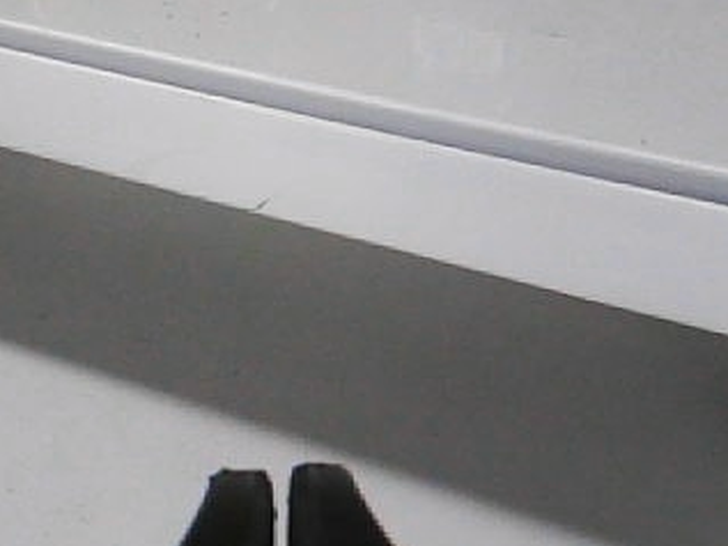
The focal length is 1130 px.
Any idea how far the spot at (308, 544) is from the spot at (67, 235)? [centimeters] Just the number.
Answer:
65.6
The spot at (148, 56) and the spot at (552, 264): distance? [centimeters] Just the number.
Answer:
11.9
I need to know if the spot at (217, 345) is closer than 30 cm to the camera.
Answer:
No
